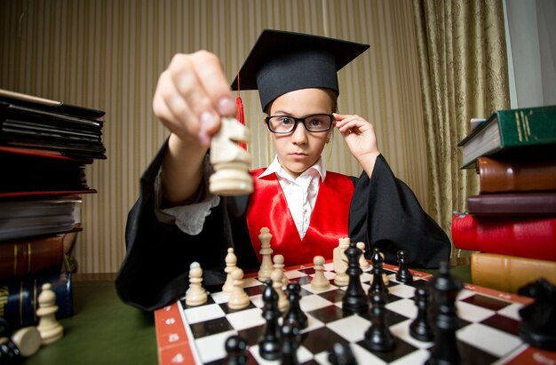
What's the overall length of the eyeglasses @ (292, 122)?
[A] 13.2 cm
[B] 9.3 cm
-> A
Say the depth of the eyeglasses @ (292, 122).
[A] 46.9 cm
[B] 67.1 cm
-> B
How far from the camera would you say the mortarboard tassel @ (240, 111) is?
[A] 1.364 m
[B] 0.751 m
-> B
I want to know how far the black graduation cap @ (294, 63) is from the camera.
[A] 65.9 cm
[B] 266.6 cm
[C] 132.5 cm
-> A
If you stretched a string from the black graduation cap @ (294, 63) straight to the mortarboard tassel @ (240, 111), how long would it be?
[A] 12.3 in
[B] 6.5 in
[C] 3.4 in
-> B
